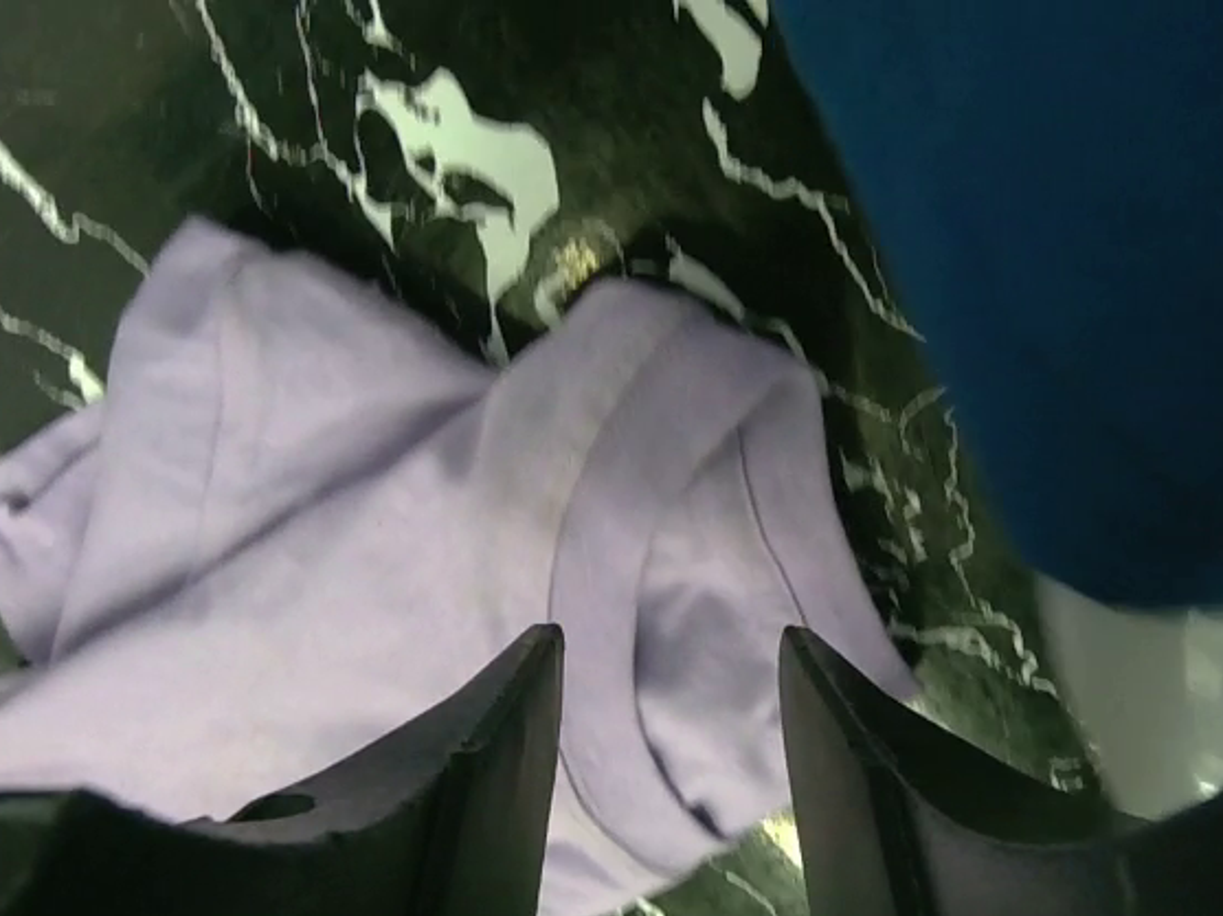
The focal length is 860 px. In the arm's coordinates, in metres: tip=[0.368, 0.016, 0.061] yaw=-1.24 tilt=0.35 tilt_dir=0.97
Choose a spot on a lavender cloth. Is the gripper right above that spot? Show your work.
Lavender cloth: at (262, 554)
Spot straight below the gripper: (704, 543)
Offset right in the picture: about -0.097 m
Offset up in the picture: about -0.008 m
Picture right, in the arm's axes = (cos(yaw), sin(yaw)) = (cos(-1.24), sin(-1.24)) = (0.325, -0.946)
Picture up, in the arm's axes = (-sin(yaw), cos(yaw)) = (0.946, 0.325)
Move = offset right * picture right + offset up * picture up = -0.097 * (0.325, -0.946) + (-0.008) * (0.946, 0.325) = (-0.039, 0.089) m
Target = tip + move = (0.368, 0.016) + (-0.039, 0.089) = (0.329, 0.105) m
Length of the move = sqrt((-0.039)^2 + 0.089^2) = 0.097 m
Lined up (within 0.02 m)? 0.097 >= 0.02, so no
